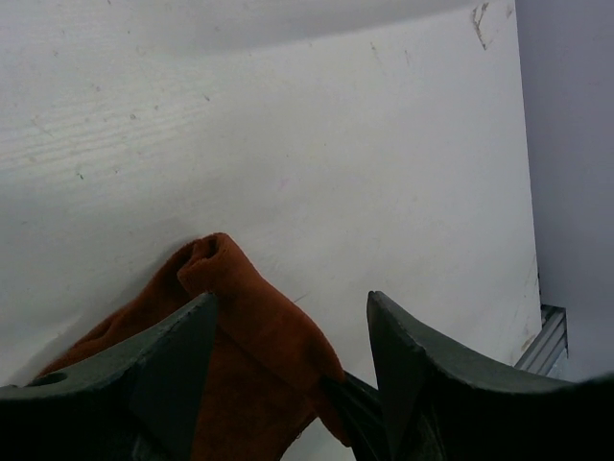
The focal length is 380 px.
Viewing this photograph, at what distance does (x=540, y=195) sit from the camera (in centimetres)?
55.9

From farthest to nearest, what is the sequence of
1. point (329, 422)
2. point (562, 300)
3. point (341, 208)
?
point (562, 300)
point (341, 208)
point (329, 422)

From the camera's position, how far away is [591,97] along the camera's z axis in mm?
465

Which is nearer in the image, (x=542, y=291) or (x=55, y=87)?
(x=55, y=87)

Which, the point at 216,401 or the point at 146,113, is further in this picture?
the point at 216,401

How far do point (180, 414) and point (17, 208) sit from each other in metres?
0.133

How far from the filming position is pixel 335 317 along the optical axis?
0.297 meters

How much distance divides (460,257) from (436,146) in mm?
128

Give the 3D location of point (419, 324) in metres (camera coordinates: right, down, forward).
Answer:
(0.030, 0.026, 0.106)

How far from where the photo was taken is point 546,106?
504 mm

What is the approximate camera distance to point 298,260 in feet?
0.886

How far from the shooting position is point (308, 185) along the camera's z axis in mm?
269

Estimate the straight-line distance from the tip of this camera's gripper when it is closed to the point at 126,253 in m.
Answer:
0.105

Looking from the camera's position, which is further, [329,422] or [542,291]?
[542,291]

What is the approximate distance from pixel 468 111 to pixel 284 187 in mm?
249

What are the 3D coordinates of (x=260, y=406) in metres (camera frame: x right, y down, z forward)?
(-0.034, 0.112, 0.242)

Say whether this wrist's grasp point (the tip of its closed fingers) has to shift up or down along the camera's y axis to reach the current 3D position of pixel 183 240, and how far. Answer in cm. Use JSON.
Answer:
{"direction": "up", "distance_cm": 2.0}

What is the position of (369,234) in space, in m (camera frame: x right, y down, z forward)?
(0.047, 0.001, 0.314)

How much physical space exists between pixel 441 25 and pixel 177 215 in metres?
0.306

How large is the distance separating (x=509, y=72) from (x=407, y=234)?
26.1cm

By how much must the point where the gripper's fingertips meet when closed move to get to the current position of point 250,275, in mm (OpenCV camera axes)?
(-26, -2, 57)

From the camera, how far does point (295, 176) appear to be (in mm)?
262

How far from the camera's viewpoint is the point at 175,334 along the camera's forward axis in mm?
99

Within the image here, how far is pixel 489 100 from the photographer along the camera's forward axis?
418mm

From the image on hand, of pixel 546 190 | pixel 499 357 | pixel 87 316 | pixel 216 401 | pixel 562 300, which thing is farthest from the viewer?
pixel 562 300

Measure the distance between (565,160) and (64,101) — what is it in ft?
1.906

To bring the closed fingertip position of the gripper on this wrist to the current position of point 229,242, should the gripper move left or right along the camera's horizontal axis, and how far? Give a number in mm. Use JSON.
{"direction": "left", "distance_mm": 37}
